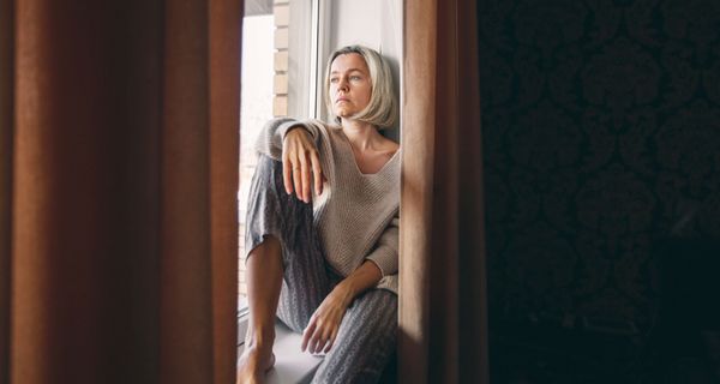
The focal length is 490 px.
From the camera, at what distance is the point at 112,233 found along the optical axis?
44 centimetres

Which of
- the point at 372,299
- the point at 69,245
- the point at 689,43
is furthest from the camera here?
the point at 689,43

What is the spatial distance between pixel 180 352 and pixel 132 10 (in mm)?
316

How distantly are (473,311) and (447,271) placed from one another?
0.25 meters

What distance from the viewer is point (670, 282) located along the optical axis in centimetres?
147

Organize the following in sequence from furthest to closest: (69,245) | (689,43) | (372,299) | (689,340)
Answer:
1. (689,43)
2. (689,340)
3. (372,299)
4. (69,245)

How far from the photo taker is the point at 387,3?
1534 mm

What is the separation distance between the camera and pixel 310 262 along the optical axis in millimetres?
1270

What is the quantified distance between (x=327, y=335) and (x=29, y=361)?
0.79m

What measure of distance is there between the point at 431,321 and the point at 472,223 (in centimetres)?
31

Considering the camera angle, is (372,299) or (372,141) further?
(372,141)

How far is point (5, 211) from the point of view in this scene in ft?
1.24

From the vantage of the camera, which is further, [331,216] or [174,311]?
[331,216]

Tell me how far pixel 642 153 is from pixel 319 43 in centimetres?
121

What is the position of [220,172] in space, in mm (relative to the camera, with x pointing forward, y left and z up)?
(518, 146, 21)

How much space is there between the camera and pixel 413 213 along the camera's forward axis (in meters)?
1.13

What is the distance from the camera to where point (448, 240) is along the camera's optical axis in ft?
4.00

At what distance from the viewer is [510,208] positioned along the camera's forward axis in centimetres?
193

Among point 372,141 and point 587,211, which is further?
point 587,211

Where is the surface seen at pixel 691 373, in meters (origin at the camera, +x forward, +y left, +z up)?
(1.40, -0.94, -0.51)

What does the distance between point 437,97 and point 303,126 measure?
0.34m

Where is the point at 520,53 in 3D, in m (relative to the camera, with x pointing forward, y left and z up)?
(1.87, -0.61, 0.52)

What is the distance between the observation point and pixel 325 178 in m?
1.32
